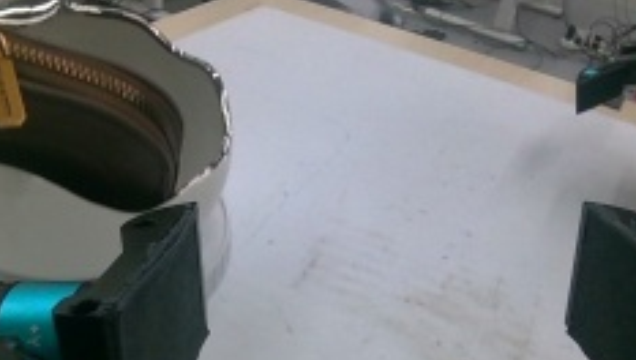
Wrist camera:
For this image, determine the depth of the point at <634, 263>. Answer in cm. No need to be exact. It's about 9 centimetres away.
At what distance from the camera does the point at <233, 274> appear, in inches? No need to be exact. Looks like 12 inches.
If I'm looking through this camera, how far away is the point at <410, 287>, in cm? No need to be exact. Roughly 32 centimetres from the viewpoint.
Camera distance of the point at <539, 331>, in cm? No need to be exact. 30 centimetres.
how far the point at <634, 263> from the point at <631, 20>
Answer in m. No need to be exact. Approximately 3.45 metres.
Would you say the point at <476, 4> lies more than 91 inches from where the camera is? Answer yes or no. yes
